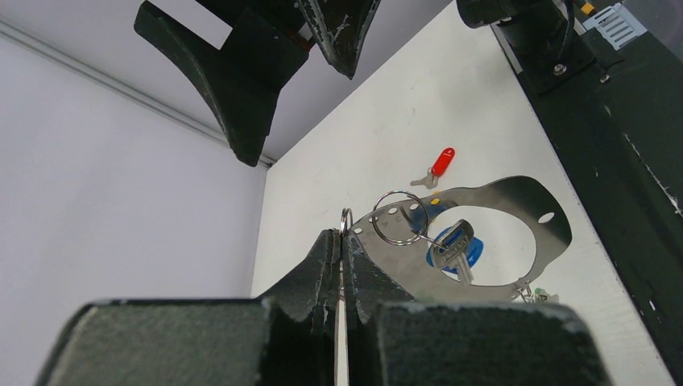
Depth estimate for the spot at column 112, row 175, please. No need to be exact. Somewhere near 0.73 meters.
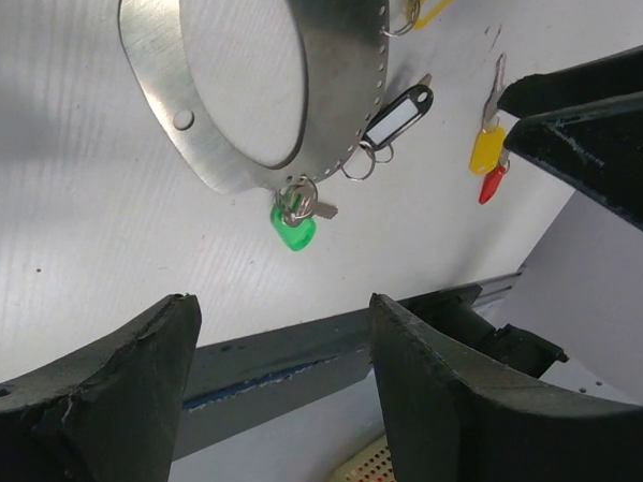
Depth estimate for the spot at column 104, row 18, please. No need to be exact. Somewhere near 0.13 meters.
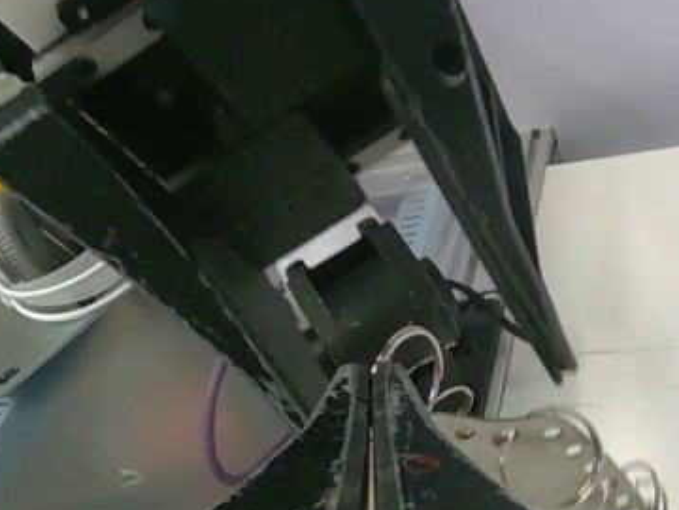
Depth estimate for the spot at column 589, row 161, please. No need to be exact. Somewhere near 0.66 meters.
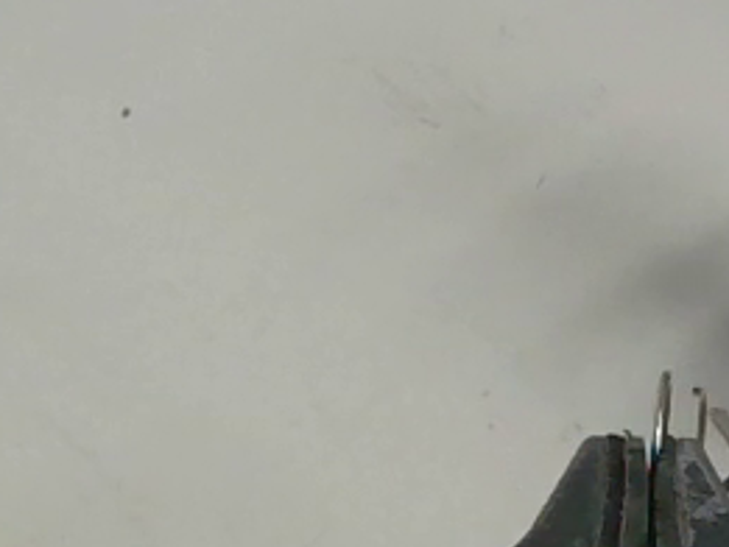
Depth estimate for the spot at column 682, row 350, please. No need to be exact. Somewhere near 0.50 meters.
